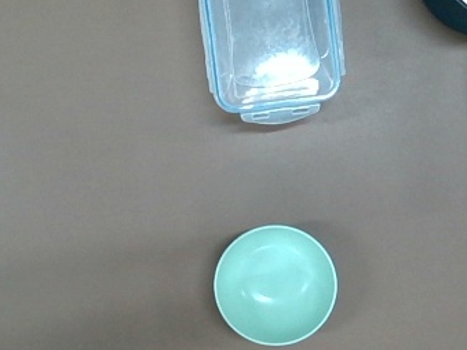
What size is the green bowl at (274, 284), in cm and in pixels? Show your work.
True span ≈ 13.7 cm
Opposite edges: (214, 285), (336, 285)
Span in the image = 336 - 214 = 122 px
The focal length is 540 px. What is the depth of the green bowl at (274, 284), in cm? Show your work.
Distance from the camera = focal length × true span / span in the image = 540 × 13.7 / 122 = 60.6 cm
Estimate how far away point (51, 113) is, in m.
0.619
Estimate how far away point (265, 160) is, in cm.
61.7
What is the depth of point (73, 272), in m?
0.636
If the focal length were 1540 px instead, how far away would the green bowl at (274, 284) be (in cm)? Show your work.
Distance from the camera = focal length × true span / span in the image = 1540 × 13.7 / 122 = 172.9 cm
